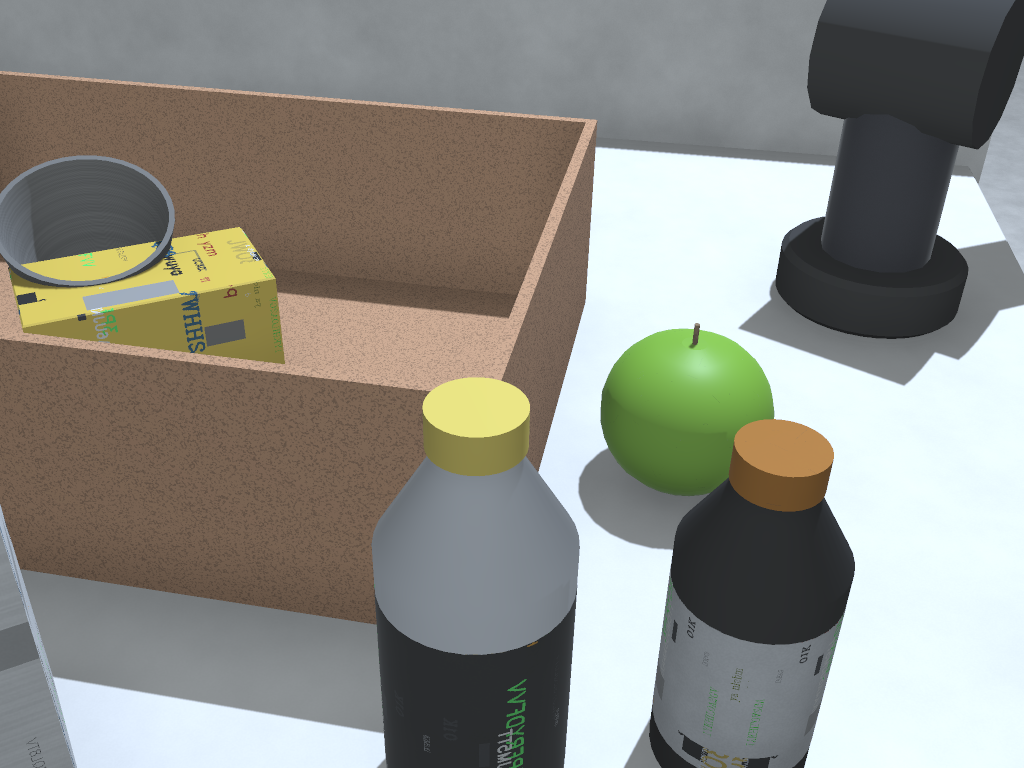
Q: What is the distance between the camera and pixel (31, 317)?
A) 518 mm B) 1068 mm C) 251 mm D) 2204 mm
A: A
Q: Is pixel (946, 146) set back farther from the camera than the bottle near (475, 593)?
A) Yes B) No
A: A
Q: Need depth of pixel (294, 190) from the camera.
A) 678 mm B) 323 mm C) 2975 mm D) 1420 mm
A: A
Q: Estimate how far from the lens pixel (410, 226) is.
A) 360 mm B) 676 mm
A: B
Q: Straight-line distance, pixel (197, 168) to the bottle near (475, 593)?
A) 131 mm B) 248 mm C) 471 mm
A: C
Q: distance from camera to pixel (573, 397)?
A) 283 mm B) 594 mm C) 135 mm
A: B
